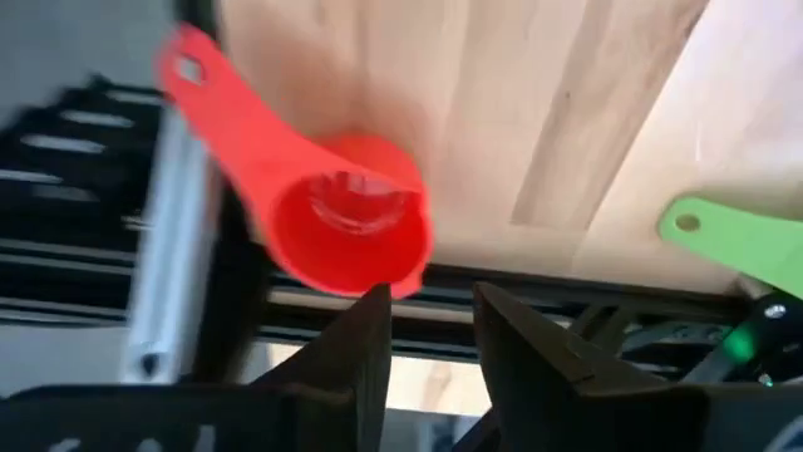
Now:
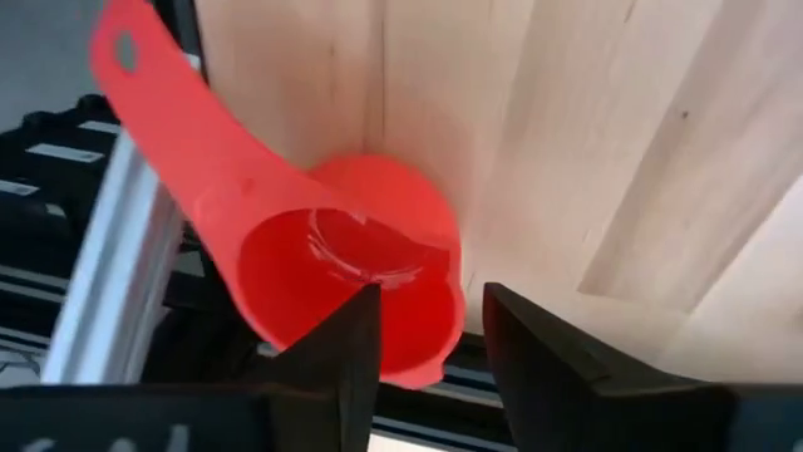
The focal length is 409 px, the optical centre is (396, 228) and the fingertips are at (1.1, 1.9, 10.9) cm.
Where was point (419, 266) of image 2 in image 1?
[398, 212]
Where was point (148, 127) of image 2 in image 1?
[213, 126]
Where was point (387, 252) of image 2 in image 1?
[374, 205]
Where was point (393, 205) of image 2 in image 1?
[379, 166]
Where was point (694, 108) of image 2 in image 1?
[573, 91]
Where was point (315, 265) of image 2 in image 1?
[319, 220]
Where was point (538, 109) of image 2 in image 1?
[474, 95]
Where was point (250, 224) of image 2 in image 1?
[286, 184]
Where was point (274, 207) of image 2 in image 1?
[299, 173]
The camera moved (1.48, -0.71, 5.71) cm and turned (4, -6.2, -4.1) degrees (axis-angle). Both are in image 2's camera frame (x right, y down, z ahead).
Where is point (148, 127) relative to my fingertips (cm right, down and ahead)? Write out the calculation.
In image 1: (213, 126)
Lens distortion: small
Without the rotation = (213, 126) rotated by (-4, 6.2, 4.1) degrees = (272, 149)
Parallax in x = 272 − 148 = 124 px
Pixels from centre = 272 − 396 = -124 px
Depth = (focal length × move right − pixels from centre × move ahead) ÷ parallax = (409 × 1.48 − (-124) × 5.71) ÷ 124 = (605.32 − (-708.04)) ÷ 124 = 1313.36 ÷ 124 = 10.6 cm
Right of the camera = (x − centre x) × depth ÷ focal length = (148 − 396) × 10.6 ÷ 409 = -6.4 cm
Down from the camera = (y − centre y) × depth ÷ focal length = (127 − 228) × 10.6 ÷ 409 = -2.6 cm
Offset = (right, down, depth) − fingertips = (-6.4, -2.6, 10.6) − (1.1, 1.9, 10.9) = (-7.5, -4.5, -0.3) cm
Would closing now pinch that exact spot? no
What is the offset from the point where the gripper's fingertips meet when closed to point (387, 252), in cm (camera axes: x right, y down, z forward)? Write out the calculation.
In image 1: (374, 205)
Lens distortion: small
Without the rotation = (374, 205) rotated by (-4, 6.2, 4.1) degrees = (419, 234)
Parallax in x = 419 − 387 = 32 px
Pixels from centre = 419 − 396 = 23 px
Depth = (focal length × move right − pixels from centre × move ahead) ÷ parallax = (409 × 1.48 − 23 × 5.71) ÷ 32 = (605.32 − 131.33) ÷ 32 = 473.99 ÷ 32 = 14.8 cm
Right of the camera = (x − centre x) × depth ÷ focal length = (387 − 396) × 14.8 ÷ 409 = -0.3 cm
Down from the camera = (y − centre y) × depth ÷ focal length = (252 − 228) × 14.8 ÷ 409 = 0.9 cm
Offset = (right, down, depth) − fingertips = (-0.3, 0.9, 14.8) − (1.1, 1.9, 10.9) = (-1.4, -1.0, 3.9) cm
Would closing now pinch that exact spot? no
